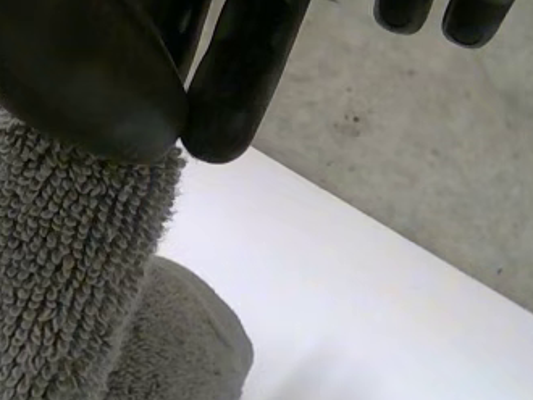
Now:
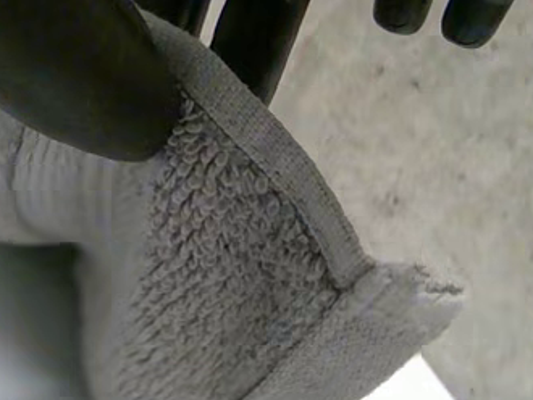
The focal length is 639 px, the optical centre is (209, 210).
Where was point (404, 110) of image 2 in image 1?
[332, 29]
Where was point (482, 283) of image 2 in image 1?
[469, 164]
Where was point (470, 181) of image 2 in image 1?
[422, 73]
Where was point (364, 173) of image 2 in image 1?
[317, 104]
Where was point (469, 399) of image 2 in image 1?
[498, 278]
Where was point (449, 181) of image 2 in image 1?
[402, 81]
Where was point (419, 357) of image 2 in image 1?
[437, 258]
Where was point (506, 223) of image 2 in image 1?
[471, 100]
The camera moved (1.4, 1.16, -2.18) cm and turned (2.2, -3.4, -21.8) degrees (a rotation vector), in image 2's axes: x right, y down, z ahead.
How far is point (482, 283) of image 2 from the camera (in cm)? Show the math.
Match in image 1: (469, 164)
Lens distortion: small
Without the rotation = (469, 164) rotated by (-2.2, 3.4, 21.8) degrees = (508, 297)
Disparity in x = 508 - 482 = 26 px
Pixels from centre = 508 - 209 = 299 px
Depth = (focal length * move right - pixels from centre * move ahead) / disparity = (639 * 1.4 - 299 * (-2.18)) / 26 = (894.6 - (-651.82)) / 26 = 1546.42 / 26 = 59.5 cm
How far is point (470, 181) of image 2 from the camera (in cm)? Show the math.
Match in image 1: (422, 73)
Lens distortion: small
Without the rotation = (422, 73) rotated by (-2.2, 3.4, 21.8) degrees = (495, 192)
Disparity in x = 495 - 470 = 25 px
Pixels from centre = 495 - 209 = 286 px
Depth = (focal length * move right - pixels from centre * move ahead) / disparity = (639 * 1.4 - 286 * (-2.18)) / 25 = (894.6 - (-623.48)) / 25 = 1518.08 / 25 = 60.7 cm
